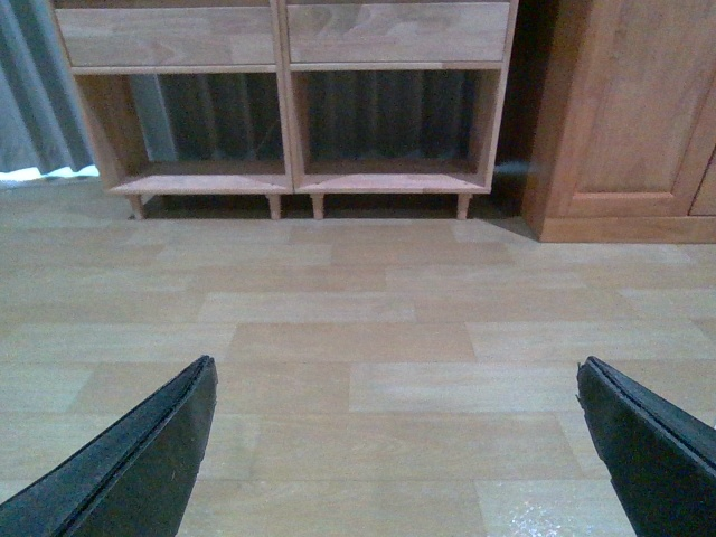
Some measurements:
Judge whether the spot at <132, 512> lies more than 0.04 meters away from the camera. yes
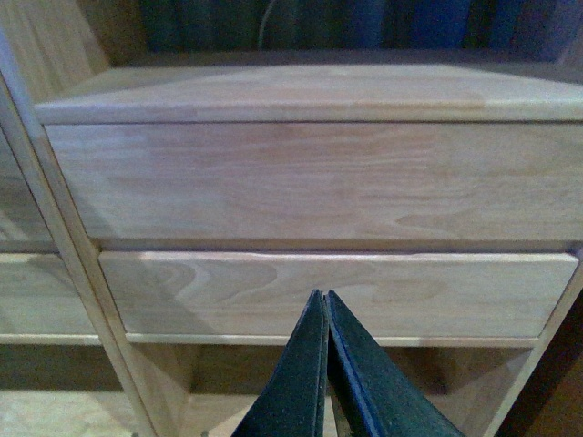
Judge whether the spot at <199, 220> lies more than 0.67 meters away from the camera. no
